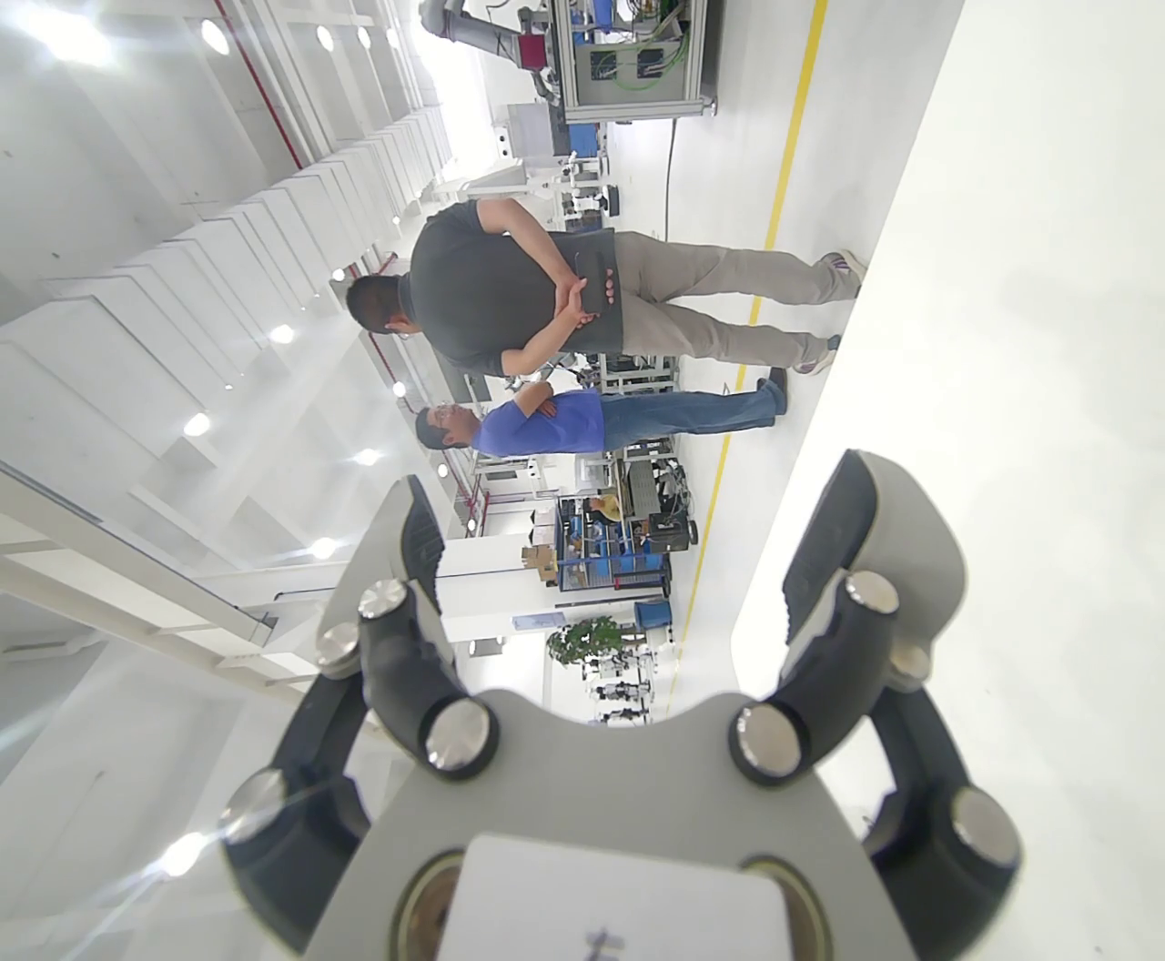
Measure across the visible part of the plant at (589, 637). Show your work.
Physical size: about 111.5 cm
Edges: (547, 651), (620, 628)
Size in pixels = sqrt((620 - 547)^2 + (651 - 628)^2) = 77 px
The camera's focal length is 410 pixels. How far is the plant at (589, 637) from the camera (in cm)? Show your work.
Distance = focal length * physical size / size in pixels = 410 * 111.5 / 77 = 593.7 cm
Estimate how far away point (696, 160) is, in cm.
286.7
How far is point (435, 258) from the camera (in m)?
1.193
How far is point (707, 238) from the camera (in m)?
2.853
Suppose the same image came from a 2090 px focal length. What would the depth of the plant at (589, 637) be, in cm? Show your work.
Distance = focal length * physical size / size in pixels = 2090 * 111.5 / 77 = 3026.4 cm
